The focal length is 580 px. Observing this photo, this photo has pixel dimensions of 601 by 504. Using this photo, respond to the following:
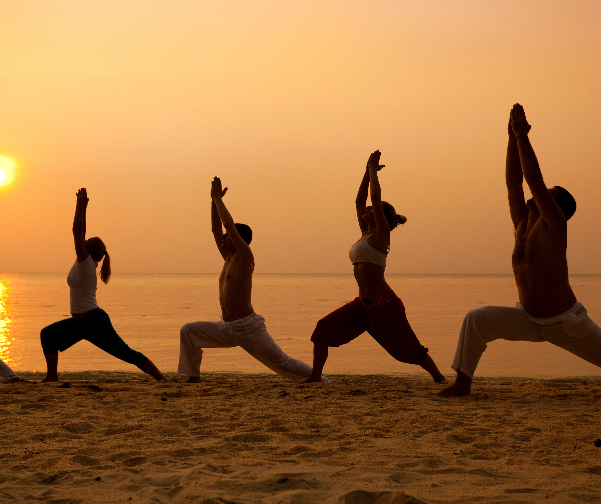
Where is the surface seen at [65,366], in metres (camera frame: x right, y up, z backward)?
(-3.71, -1.80, -9.17)

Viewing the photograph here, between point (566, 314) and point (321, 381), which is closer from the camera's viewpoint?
point (566, 314)

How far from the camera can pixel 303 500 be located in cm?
268

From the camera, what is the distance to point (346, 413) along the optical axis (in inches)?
188

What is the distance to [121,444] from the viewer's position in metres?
3.73

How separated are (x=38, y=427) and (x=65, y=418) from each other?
0.31 m

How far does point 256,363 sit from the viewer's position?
9.62 meters

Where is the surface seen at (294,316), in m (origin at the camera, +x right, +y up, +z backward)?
(-0.20, -2.07, -18.83)

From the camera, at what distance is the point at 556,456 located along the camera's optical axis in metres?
3.45

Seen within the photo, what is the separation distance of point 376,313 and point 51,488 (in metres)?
4.31

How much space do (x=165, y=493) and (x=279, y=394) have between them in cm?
294

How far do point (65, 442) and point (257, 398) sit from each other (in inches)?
83.1

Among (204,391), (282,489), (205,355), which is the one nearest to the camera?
(282,489)

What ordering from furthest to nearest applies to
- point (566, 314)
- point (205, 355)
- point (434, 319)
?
point (434, 319)
point (205, 355)
point (566, 314)

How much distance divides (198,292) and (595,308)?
82.0ft

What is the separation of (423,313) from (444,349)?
8.89 metres

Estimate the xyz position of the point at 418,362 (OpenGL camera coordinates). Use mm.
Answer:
(1362, -1276, -6727)

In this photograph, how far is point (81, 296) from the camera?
695 cm

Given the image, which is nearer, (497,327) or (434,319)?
(497,327)

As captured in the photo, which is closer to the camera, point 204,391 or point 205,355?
point 204,391

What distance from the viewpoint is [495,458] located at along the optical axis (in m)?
3.43

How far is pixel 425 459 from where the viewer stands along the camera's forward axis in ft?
11.0

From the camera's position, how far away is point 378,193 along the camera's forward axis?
254 inches
